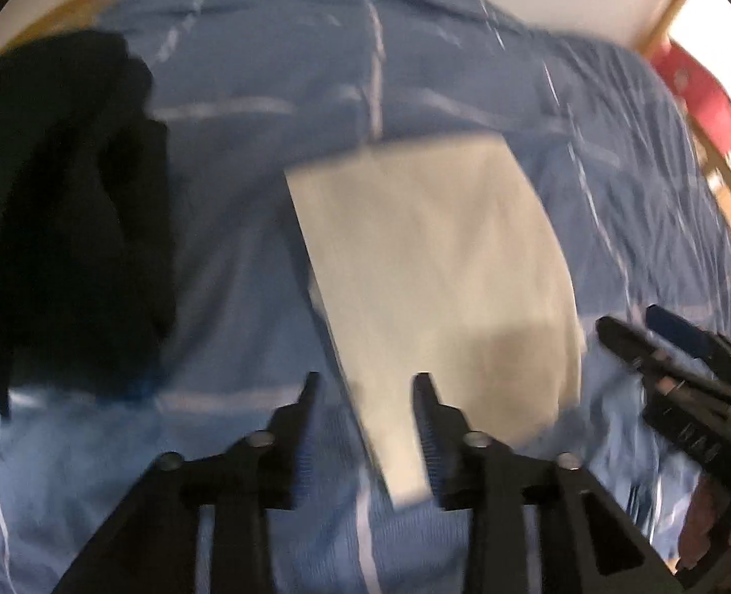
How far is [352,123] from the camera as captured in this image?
0.865 feet

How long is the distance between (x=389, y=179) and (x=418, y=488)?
0.669 feet

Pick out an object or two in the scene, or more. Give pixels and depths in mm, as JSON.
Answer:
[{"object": "pants", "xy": [433, 283], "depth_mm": 195}, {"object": "blue checked bedspread", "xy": [249, 241], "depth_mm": 211}]

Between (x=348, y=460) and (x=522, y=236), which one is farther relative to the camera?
(x=522, y=236)

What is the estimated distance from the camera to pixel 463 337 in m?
0.191

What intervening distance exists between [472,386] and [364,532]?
11.6cm

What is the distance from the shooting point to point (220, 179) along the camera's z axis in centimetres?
22.4

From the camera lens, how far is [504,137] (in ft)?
1.024

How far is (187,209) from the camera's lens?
20.8 centimetres

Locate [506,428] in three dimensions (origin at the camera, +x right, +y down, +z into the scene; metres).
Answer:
(0.097, 0.090, 0.185)

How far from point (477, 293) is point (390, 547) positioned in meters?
0.179

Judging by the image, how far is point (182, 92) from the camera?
0.827 ft

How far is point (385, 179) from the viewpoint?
8.24 inches

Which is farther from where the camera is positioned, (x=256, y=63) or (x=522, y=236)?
(x=256, y=63)

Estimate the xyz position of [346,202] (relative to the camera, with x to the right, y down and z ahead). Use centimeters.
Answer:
(-1.2, -6.2, 20.0)

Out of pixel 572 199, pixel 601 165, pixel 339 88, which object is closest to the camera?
pixel 339 88

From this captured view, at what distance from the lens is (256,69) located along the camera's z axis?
0.274 m

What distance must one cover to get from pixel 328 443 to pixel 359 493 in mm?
37
